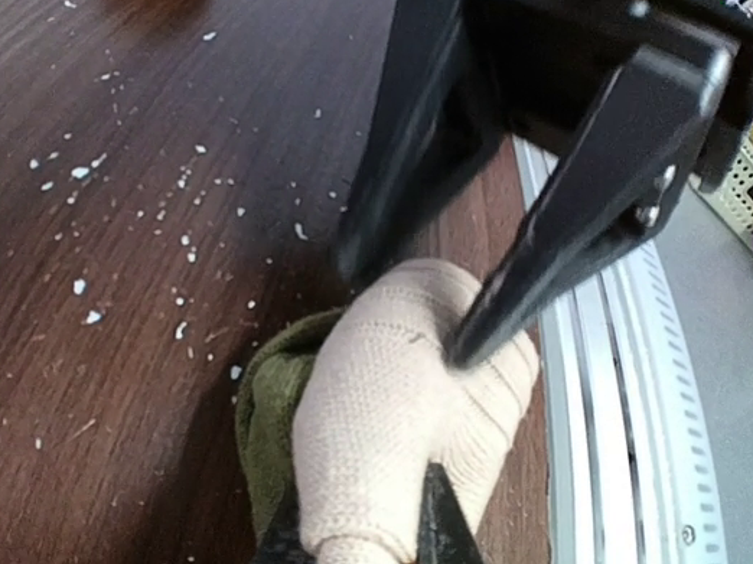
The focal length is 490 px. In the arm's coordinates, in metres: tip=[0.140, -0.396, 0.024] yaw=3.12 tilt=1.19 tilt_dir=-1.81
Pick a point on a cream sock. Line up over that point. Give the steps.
Cream sock: pixel (394, 411)
Where the gripper would land: (367, 485)
Offset right in the picture ≈ -0.005 m (measured in the arm's xy plane; from this camera angle, the point appears right of the landing spot)
Offset up in the picture ≈ 0.010 m
Picture right, in the arm's axes = (cos(yaw), sin(yaw)) = (cos(3.12), sin(3.12)) = (-1.000, 0.022)
Picture up, in the arm's axes = (-sin(yaw), cos(yaw)) = (-0.022, -1.000)
Move = offset right × picture right + offset up × picture up = -0.005 × (-1.000, 0.022) + 0.010 × (-0.022, -1.000) = (0.005, -0.010) m
Target = tip + move = (0.140, -0.396) + (0.005, -0.010) = (0.145, -0.406) m
Length of the move = √(0.005² + (-0.010)²) = 0.011 m
Lined up to begin with (within 0.02 m)? 0.011 < 0.02, so yes
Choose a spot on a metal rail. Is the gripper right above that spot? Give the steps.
Metal rail: pixel (618, 368)
Where the gripper would land: (367, 485)
Offset right in the picture ≈ 0.152 m
Offset up in the picture ≈ 0.066 m
Picture right, in the arm's axes = (cos(yaw), sin(yaw)) = (cos(3.12), sin(3.12)) = (-1.000, 0.022)
Picture up, in the arm's axes = (-sin(yaw), cos(yaw)) = (-0.022, -1.000)
Move = offset right × picture right + offset up × picture up = 0.152 × (-1.000, 0.022) + 0.066 × (-0.022, -1.000) = (-0.153, -0.063) m
Target = tip + move = (0.140, -0.396) + (-0.153, -0.063) = (-0.013, -0.459) m
Length of the move = √((-0.153)² + (-0.063)²) = 0.165 m
Lined up (within 0.02 m)? 0.165 ≥ 0.02, so no
